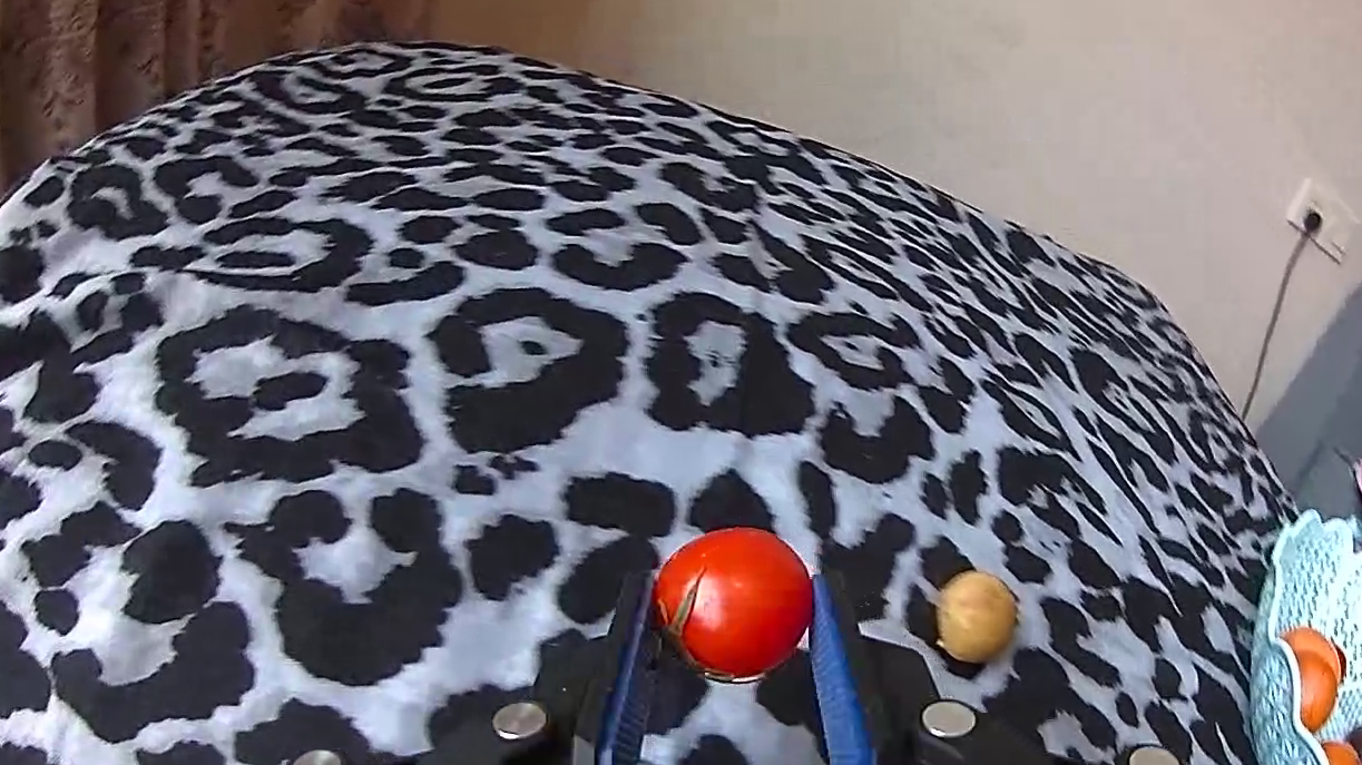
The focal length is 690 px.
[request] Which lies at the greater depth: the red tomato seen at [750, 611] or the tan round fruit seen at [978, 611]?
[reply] the tan round fruit
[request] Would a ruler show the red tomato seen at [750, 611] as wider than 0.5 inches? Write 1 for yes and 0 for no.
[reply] 1
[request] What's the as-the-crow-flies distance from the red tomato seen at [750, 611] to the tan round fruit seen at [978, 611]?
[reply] approx. 4 inches
